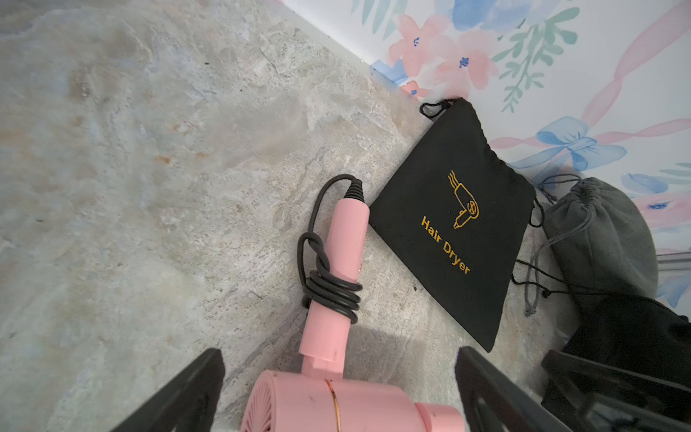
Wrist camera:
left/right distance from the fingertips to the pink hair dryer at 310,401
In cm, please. left: 1.7 cm
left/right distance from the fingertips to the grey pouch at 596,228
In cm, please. right: 35.6 cm
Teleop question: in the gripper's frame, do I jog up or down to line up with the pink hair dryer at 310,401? down
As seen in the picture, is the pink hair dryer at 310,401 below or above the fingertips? below
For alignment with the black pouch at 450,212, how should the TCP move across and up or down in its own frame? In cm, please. right: 14.0 cm, down: 4.3 cm
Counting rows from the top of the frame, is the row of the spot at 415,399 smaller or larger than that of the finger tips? larger
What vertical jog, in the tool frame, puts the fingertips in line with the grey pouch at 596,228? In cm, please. down: 7.3 cm
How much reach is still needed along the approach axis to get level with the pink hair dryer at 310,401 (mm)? 19 mm
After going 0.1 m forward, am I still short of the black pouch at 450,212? yes
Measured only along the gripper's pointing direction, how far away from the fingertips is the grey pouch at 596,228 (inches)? 9.1 in
